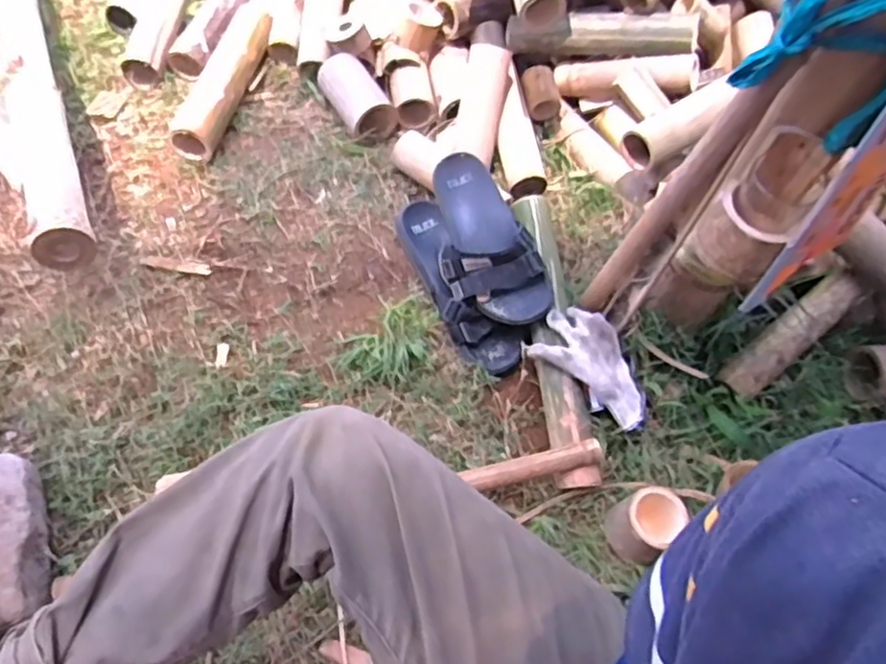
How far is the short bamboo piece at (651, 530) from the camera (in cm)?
82.6
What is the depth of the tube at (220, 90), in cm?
113.2
